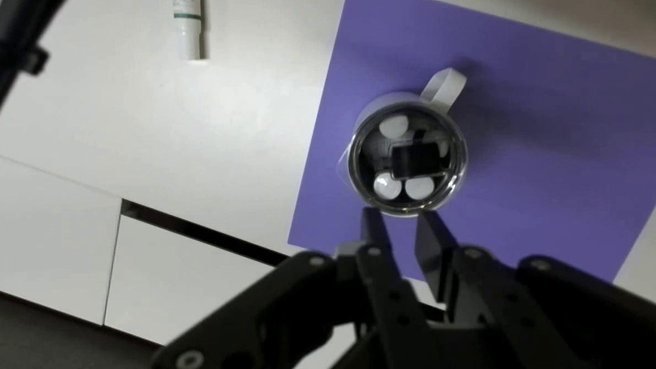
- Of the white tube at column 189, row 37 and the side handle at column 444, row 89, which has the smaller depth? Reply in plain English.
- For the white tube at column 189, row 37 versus the side handle at column 444, row 89, closer to the camera is the side handle.
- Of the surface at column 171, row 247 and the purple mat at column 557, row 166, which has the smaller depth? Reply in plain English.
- For the surface at column 171, row 247 versus the purple mat at column 557, row 166, closer to the camera is the purple mat at column 557, row 166.
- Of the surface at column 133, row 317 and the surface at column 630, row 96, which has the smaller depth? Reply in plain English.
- For the surface at column 133, row 317 versus the surface at column 630, row 96, closer to the camera is the surface at column 630, row 96.
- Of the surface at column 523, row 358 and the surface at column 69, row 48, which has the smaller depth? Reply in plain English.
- For the surface at column 523, row 358 versus the surface at column 69, row 48, closer to the camera is the surface at column 523, row 358.
